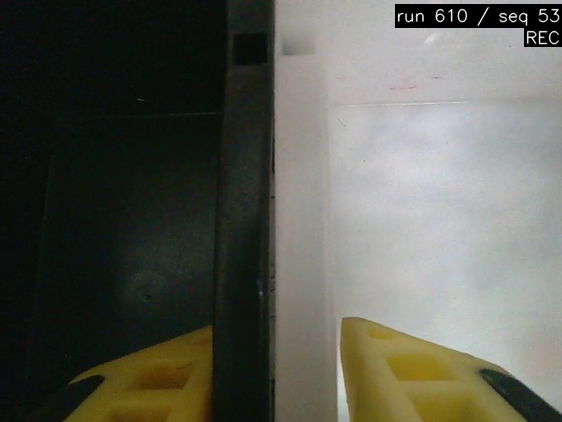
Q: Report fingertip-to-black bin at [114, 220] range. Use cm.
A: 9.5 centimetres
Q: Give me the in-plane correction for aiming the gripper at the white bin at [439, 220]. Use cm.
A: 5.9 centimetres right / 1.0 centimetres up
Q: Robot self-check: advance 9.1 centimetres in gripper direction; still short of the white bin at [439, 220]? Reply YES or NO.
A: NO
